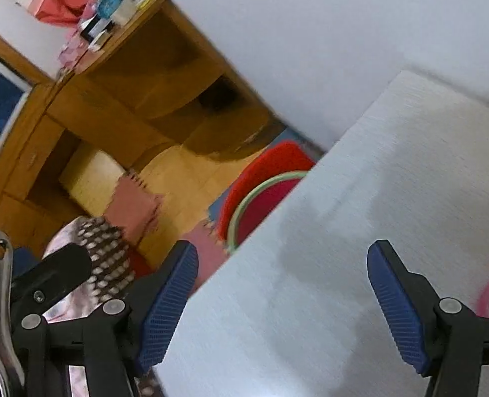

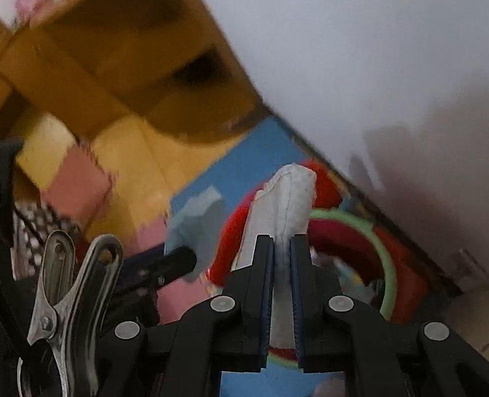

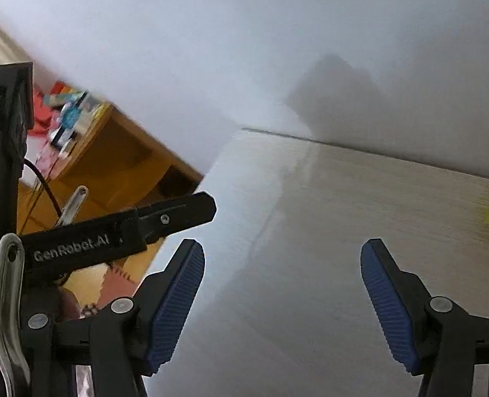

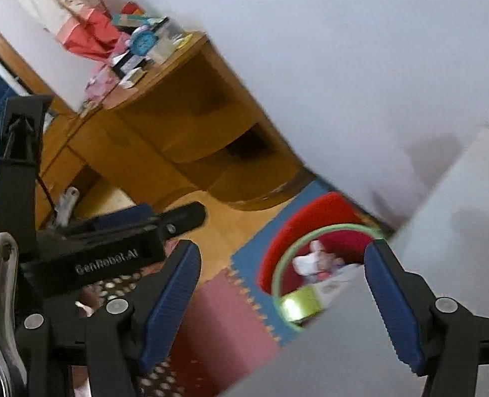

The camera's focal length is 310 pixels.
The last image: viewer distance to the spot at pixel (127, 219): 0.196 m.
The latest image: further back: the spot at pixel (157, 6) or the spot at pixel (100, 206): The spot at pixel (100, 206).
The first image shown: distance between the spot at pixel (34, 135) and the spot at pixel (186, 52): 1.052 m.
